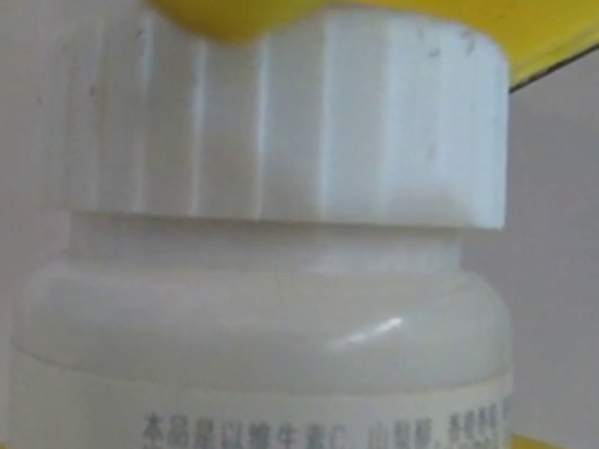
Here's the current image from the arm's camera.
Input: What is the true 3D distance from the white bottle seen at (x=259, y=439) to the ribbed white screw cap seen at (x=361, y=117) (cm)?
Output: That's roughly 2.1 cm.
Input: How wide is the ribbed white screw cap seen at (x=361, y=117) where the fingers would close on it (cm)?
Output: Around 1.3 cm across.
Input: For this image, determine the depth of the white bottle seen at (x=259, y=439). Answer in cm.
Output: Somewhere near 4.9 cm.
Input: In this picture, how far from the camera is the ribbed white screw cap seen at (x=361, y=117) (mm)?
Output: It's about 51 mm away.
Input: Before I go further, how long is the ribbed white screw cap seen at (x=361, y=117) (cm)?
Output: I make the ribbed white screw cap seen at (x=361, y=117) about 3.6 cm.
